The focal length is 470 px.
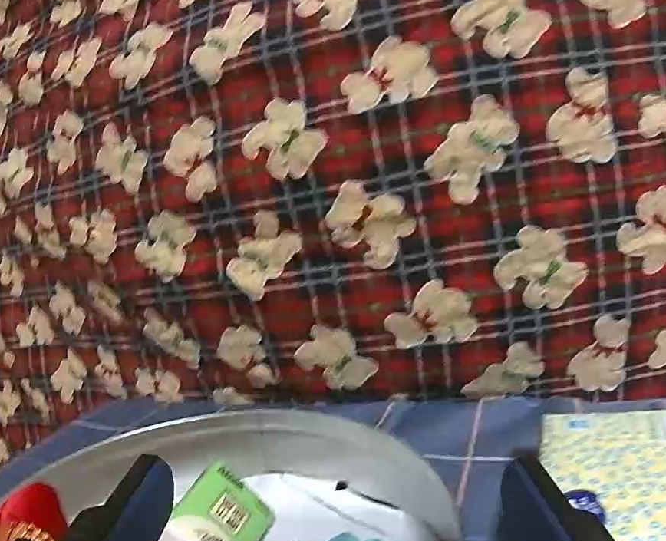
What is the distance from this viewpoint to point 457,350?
0.40 m

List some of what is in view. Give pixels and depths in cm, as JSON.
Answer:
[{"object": "green tissue pack", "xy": [227, 514], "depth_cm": 23.1}, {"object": "tin", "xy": [269, 418], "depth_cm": 30.7}, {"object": "yellow tissue box", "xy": [630, 487], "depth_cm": 17.2}]

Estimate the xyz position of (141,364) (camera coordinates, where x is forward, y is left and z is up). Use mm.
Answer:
(544, 239, -112)

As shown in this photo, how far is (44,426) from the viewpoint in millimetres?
629

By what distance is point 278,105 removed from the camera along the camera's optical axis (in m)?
0.39

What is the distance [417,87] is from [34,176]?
464 millimetres

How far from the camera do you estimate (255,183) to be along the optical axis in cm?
40.8

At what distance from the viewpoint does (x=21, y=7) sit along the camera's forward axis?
0.50 metres

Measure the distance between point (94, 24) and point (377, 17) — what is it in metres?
0.34

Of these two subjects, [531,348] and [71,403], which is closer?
[531,348]

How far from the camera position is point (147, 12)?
0.43m

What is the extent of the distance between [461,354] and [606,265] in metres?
0.15

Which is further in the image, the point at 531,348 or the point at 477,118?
the point at 531,348

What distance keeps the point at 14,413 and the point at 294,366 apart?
0.56 meters

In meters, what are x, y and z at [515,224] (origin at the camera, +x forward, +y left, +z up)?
(0.358, -0.146, 0.040)

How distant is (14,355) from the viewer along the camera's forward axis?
2.039 ft

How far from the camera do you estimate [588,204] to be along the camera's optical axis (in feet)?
1.10

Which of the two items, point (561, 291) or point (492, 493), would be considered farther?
point (561, 291)
